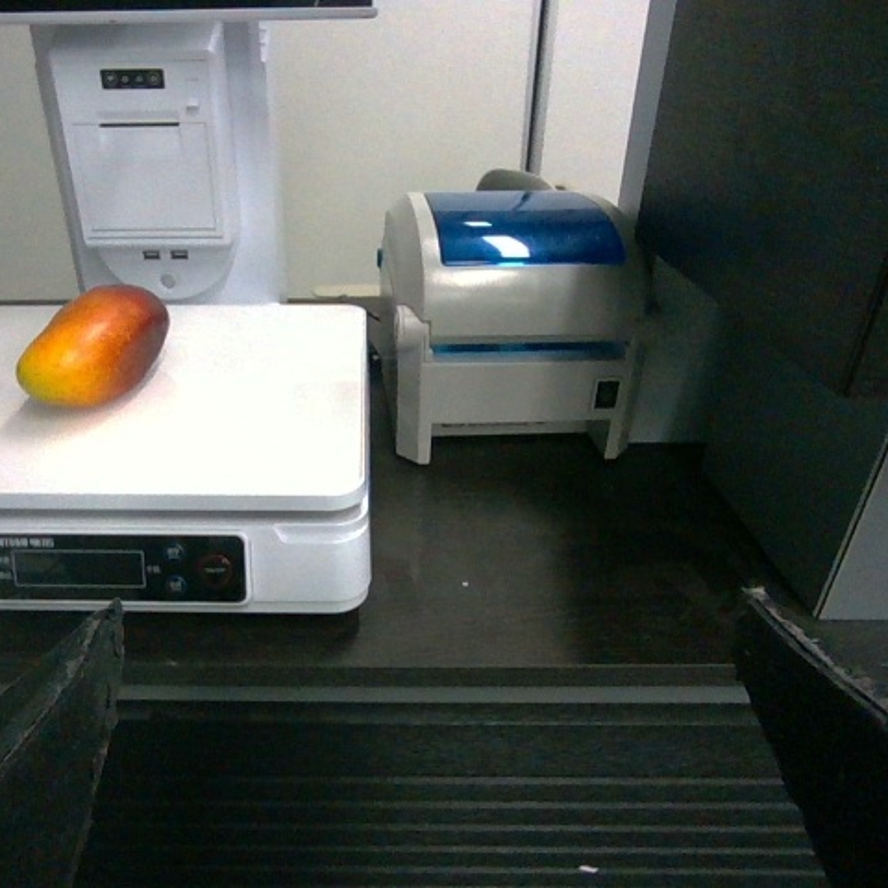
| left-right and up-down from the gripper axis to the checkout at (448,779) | 4.0cm right / 29.6cm down. |
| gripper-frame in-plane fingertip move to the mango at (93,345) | 16.1cm left / 8.5cm down. |
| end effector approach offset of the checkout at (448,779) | 19.7cm. |
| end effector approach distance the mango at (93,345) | 31.7cm. |
